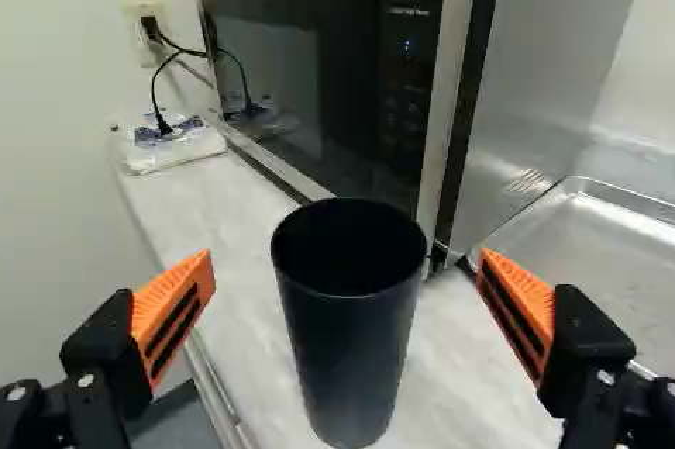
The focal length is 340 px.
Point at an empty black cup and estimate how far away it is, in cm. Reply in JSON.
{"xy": [350, 324], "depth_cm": 16.2}
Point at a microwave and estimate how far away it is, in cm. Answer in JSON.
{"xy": [344, 71], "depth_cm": 32.6}
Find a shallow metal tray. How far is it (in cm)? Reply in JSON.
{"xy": [633, 269], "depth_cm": 39.4}
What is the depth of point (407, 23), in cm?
25.2
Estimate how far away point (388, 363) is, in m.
0.193
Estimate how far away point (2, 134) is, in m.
0.573
